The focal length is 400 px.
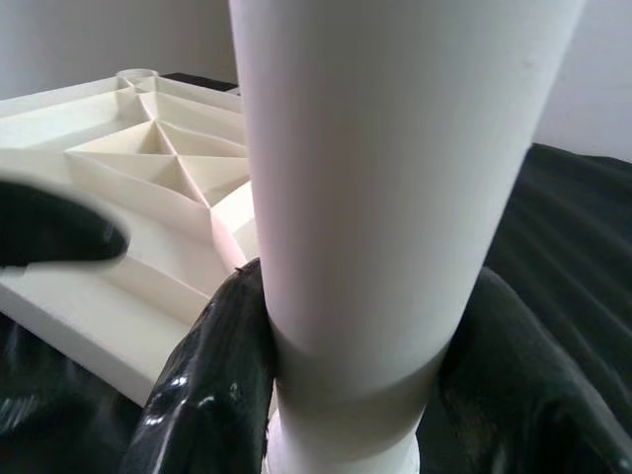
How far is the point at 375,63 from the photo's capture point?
0.045 meters

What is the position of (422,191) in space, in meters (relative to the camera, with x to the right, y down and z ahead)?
(0.014, -0.005, 0.051)

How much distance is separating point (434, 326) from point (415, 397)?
1.9cm

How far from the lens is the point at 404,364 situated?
0.063 meters

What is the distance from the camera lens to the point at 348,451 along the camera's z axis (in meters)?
0.079

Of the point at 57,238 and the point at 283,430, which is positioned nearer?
the point at 283,430

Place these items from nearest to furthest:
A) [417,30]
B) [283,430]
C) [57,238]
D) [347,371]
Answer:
[417,30] < [347,371] < [283,430] < [57,238]

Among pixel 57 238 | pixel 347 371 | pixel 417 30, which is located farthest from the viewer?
pixel 57 238

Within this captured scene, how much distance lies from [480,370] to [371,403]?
1.9 centimetres

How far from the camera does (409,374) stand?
65 mm

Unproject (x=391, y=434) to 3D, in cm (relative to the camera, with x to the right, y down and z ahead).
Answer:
(1.5, 3.9, 7.7)

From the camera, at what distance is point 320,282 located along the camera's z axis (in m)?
0.055

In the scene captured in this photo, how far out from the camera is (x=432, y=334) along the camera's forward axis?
6.1 centimetres

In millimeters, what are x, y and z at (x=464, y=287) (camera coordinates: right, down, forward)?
(23, 8, 60)

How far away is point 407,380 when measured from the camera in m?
0.067

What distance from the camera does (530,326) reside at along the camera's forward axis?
2.46 inches

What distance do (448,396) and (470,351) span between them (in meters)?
0.011

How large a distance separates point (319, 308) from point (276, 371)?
25mm

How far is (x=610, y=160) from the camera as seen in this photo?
50.8cm

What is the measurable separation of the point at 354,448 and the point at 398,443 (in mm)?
11

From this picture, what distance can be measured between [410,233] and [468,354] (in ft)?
0.084

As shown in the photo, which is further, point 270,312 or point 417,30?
point 270,312

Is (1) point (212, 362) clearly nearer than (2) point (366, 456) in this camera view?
Yes
